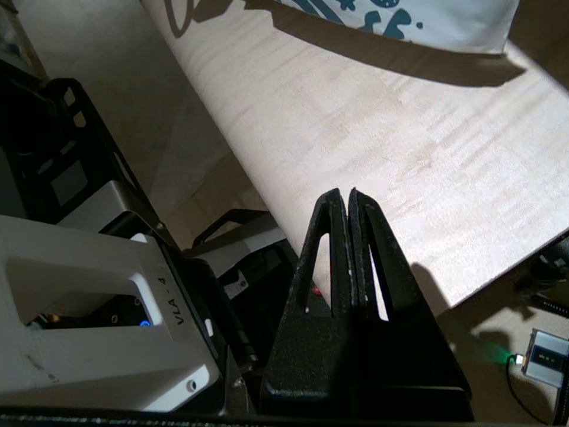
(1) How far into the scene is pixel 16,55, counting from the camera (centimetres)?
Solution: 190.2 centimetres.
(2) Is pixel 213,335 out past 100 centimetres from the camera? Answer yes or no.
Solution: No.
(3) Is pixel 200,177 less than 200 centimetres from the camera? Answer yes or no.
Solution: Yes.
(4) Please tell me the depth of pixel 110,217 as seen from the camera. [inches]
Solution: 19.5 inches.
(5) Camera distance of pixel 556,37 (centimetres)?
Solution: 23.2 centimetres.
